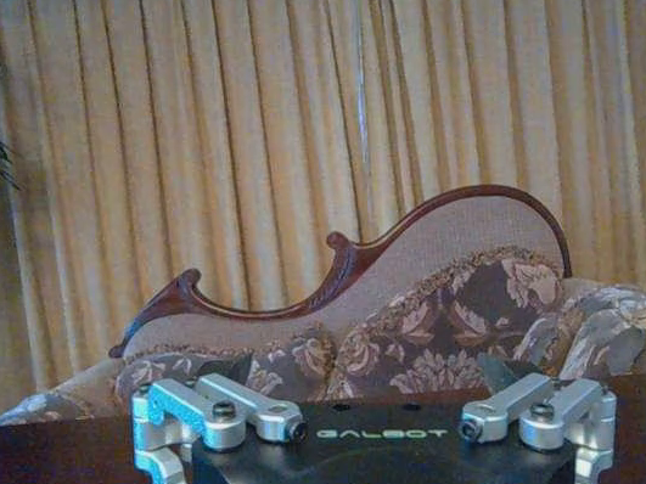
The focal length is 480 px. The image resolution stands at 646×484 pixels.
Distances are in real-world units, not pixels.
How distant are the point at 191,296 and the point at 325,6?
56.98 inches

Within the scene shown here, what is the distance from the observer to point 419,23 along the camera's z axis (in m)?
2.201

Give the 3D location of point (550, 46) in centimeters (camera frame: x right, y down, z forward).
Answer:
(104.6, -89.8, 215.2)

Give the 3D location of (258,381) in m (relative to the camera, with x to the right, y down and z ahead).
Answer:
(-0.200, 0.436, 1.486)

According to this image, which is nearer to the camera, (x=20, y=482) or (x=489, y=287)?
(x=20, y=482)

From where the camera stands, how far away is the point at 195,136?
2.301 meters

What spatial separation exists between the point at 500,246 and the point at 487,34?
3.778 ft

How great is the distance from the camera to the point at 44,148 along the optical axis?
238.7 centimetres

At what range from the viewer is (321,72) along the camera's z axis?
2226mm

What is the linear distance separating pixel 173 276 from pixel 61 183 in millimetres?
716

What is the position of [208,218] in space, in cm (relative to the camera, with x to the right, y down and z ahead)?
(-54.6, -11.2, 231.5)

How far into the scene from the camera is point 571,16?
2.136 metres

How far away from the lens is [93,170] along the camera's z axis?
2.369 metres

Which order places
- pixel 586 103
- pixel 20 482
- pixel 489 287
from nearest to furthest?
pixel 20 482 → pixel 489 287 → pixel 586 103

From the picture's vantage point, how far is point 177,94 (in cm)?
230.8

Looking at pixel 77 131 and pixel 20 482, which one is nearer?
pixel 20 482

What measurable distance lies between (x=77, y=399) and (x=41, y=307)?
3.972 feet

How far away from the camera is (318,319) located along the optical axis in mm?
1717

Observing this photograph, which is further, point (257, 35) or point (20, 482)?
point (257, 35)

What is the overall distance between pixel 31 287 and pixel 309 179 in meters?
1.495

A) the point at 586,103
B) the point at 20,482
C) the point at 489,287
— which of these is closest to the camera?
the point at 20,482

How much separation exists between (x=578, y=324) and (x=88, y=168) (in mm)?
2229

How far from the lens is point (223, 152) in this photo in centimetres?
228.4
